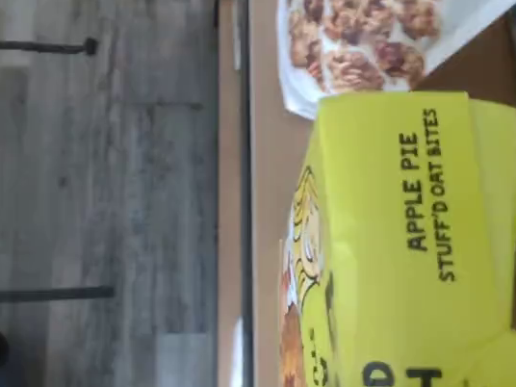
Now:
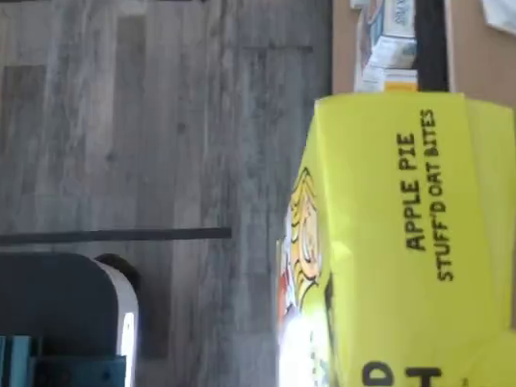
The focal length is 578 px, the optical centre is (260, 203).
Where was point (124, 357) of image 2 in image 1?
out of view
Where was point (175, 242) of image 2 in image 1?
[52, 303]
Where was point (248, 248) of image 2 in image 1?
[132, 308]
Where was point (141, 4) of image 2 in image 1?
[23, 56]
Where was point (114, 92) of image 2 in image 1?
out of view
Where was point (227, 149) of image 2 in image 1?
[112, 205]
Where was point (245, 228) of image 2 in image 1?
[129, 287]
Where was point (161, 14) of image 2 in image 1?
[45, 67]
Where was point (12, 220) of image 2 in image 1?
out of view
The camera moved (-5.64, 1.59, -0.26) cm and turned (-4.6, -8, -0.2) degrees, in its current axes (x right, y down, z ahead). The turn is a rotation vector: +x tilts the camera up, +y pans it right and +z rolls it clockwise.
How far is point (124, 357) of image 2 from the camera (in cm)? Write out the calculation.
Match in image 1: out of view, so can't triangulate
Estimated depth ~ 62.7 cm
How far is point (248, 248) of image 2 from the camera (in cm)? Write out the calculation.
Match in image 1: (132, 308)
Lens distortion: small
Without the rotation = (132, 308) rotated by (4.6, 8, 0.2) degrees = (215, 259)
Parallax in x = 215 - 248 = -33 px
Pixels from centre = 215 - 260 = -45 px
Depth = (focal length * move right - pixels from centre * move ahead) / parallax = (578 * (-5.64) - (-45) * (-0.26)) / (-33) = (-3259.92 - 11.7) / (-33) = -3271.62 / (-33) = 99.1 cm
